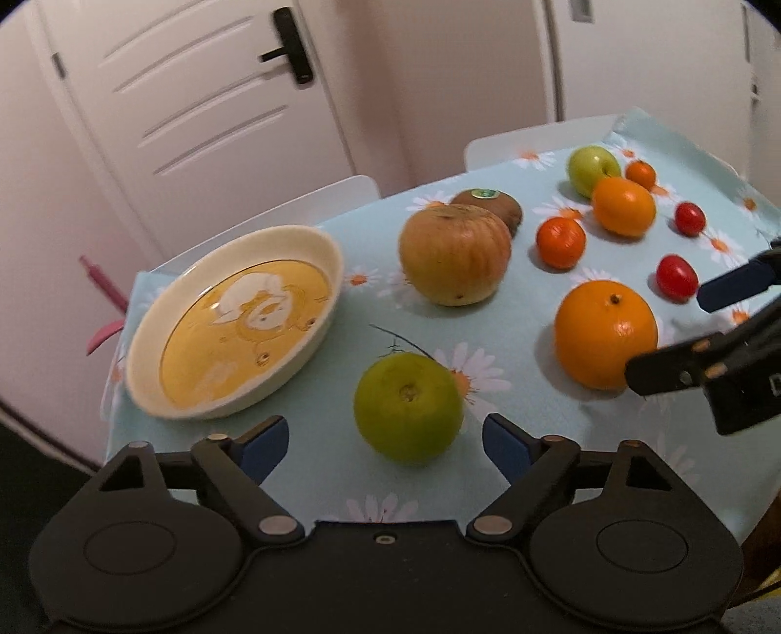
| depth of the green citrus fruit | 0.154 m |
| true width of the green citrus fruit | 0.052 m |
